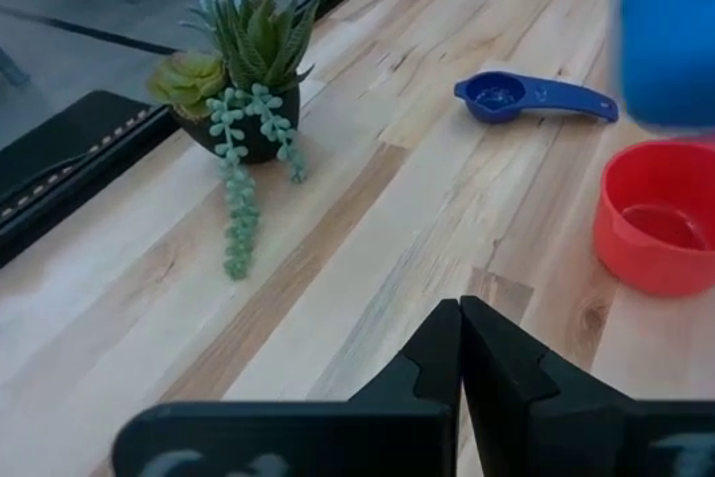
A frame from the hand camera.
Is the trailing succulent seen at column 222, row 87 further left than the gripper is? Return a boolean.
true
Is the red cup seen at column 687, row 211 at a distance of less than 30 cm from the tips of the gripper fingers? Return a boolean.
true
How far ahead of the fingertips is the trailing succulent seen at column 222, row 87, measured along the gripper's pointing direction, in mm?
approx. 239 mm
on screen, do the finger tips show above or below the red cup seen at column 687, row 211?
below
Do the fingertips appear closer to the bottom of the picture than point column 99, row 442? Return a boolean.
false
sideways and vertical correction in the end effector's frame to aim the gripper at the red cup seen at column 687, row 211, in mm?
right by 162 mm; down by 20 mm
